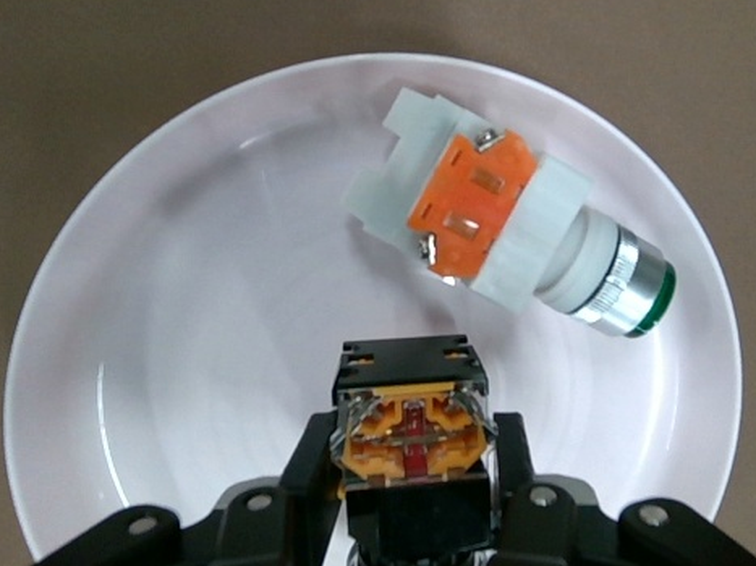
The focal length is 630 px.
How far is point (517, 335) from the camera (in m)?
0.172
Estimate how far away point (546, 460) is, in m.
0.178
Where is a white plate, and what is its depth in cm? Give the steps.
Position in the image: (199, 295)
Opposite edges: (22, 317), (721, 274)
Apparent size = sqrt((721 - 22)^2 + (317 - 274)^2) = 700 px
Actual size ≈ 17.1 cm
Distance = focal length * actual size / apparent size = 630 * 17.1 / 700 = 15.4 cm
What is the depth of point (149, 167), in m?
0.144
